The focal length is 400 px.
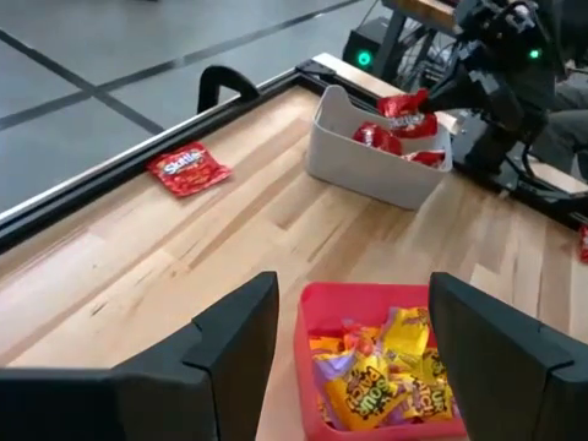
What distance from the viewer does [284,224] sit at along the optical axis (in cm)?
48.7

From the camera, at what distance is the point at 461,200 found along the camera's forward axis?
1.983 ft

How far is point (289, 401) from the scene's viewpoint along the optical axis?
34.1cm

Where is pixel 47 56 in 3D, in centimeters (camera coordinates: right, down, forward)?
(-129.1, -85.9, 217.0)

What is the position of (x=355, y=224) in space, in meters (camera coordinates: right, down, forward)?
(0.081, 0.006, 0.514)

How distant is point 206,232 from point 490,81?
1.123 ft

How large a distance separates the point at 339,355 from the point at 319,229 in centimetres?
19.7

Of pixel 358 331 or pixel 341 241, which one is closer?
pixel 358 331

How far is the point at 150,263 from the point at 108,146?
157.6 centimetres

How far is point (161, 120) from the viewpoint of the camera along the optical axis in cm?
200.3

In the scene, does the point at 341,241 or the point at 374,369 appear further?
the point at 341,241

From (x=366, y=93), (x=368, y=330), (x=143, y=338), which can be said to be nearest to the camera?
(x=143, y=338)

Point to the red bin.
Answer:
[309, 343]

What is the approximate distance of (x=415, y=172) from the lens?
1.656 feet

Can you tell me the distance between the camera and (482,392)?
7.6 cm

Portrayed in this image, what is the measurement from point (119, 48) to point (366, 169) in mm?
2383

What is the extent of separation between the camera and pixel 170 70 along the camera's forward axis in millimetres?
2363

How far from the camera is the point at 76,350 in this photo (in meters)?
0.336
